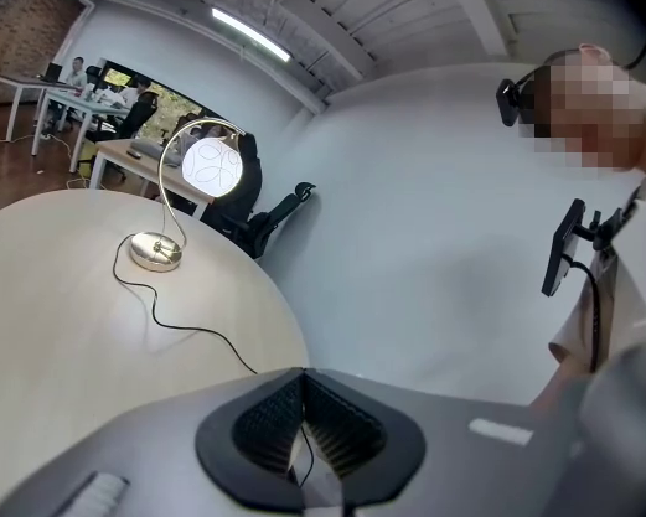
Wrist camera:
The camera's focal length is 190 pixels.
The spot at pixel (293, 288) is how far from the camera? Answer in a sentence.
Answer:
The spot at pixel (293, 288) has a depth from the camera of 125 centimeters.
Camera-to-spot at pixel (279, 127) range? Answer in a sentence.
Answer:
From where the picture was taken, the spot at pixel (279, 127) is about 303 centimeters away.
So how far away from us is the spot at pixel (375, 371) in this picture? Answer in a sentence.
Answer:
The camera sees the spot at pixel (375, 371) at a depth of 67 centimeters.
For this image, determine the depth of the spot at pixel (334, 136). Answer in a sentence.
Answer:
From the viewpoint of this photo, the spot at pixel (334, 136) is 191 centimeters away.
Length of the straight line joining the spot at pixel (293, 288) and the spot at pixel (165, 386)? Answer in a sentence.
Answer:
Between the spot at pixel (293, 288) and the spot at pixel (165, 386), the distance is 105 centimeters.
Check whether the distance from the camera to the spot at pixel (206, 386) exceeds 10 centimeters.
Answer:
yes
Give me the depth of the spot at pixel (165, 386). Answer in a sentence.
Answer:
In this image, the depth of the spot at pixel (165, 386) is roughly 20 centimeters.
